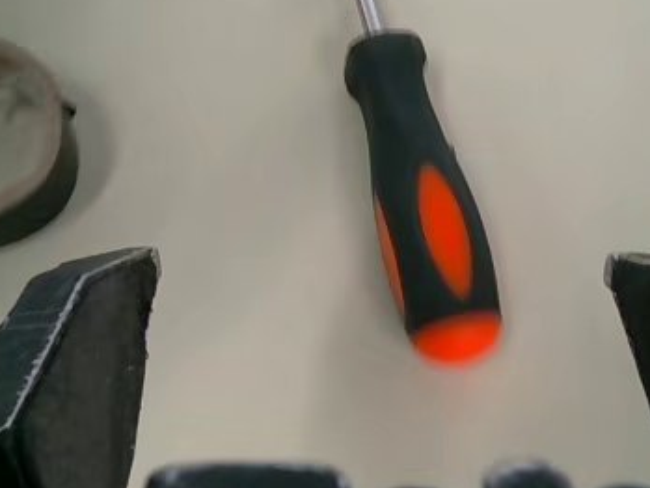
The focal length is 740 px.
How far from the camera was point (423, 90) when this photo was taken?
0.202 m

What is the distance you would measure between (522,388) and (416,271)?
0.137 feet

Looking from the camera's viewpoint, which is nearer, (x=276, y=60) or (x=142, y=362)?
(x=142, y=362)

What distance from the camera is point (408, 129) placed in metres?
0.191

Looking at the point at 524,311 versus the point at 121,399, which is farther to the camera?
the point at 524,311

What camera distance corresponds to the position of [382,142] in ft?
0.626

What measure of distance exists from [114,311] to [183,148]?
123mm

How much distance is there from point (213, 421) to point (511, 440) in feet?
0.234

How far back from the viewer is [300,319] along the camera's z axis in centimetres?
18.6

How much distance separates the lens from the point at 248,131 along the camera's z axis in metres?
0.204

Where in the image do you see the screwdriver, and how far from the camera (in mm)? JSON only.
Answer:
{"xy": [427, 218], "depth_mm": 180}

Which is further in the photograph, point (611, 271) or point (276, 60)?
point (276, 60)

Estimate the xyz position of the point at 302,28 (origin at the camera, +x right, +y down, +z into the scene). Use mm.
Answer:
(-6, -63, 218)

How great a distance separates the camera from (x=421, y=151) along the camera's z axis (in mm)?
188

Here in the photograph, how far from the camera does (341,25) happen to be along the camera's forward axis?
0.220 m

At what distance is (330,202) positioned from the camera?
0.652 ft

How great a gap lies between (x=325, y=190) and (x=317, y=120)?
0.071 ft

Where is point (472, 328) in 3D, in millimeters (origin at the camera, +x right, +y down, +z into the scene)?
(34, 19, 172)
